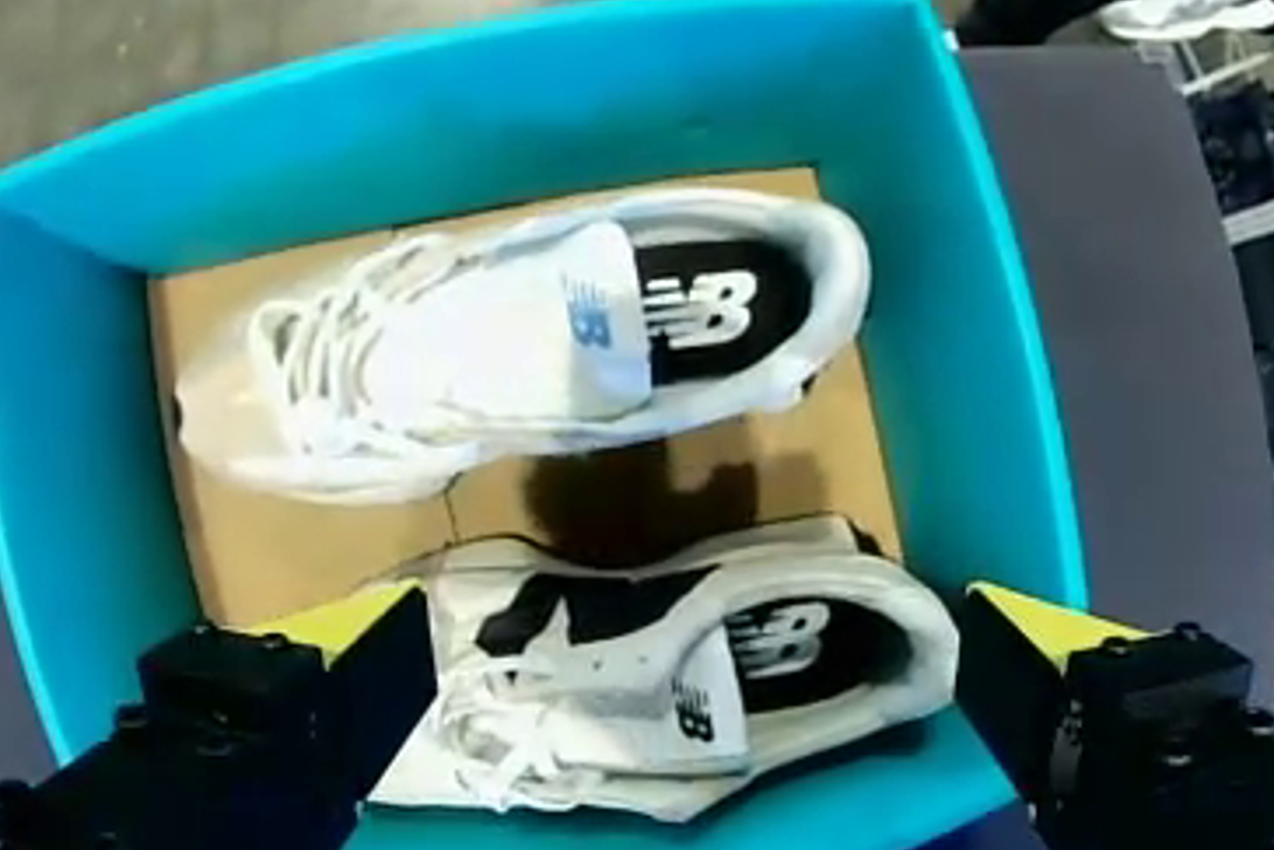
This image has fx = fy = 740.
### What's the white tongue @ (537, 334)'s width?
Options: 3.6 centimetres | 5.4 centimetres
5.4 centimetres

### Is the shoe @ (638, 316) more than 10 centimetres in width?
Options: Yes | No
No

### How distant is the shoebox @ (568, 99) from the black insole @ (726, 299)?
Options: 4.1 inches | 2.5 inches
4.1 inches

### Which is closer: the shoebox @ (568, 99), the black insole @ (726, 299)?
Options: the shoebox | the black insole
the shoebox

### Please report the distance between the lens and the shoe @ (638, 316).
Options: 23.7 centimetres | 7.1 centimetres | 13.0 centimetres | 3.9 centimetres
23.7 centimetres

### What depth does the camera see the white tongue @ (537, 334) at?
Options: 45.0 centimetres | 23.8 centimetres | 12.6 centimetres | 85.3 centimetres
23.8 centimetres

